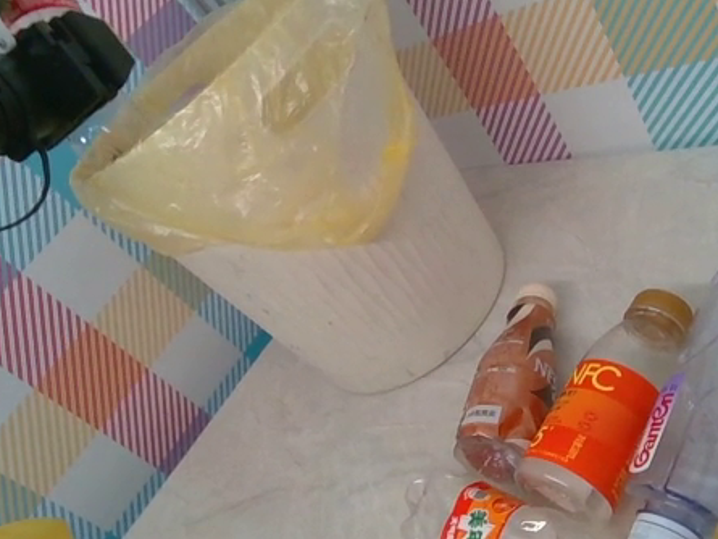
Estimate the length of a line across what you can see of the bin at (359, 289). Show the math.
Real span ≈ 37.2 cm
Edges: (177, 49), (502, 276)
Span in the image = √((502 − 177)² + (276 − 49)²) = 396 px
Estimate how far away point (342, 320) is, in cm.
50.5
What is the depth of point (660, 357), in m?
0.388
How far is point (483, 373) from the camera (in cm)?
43.6
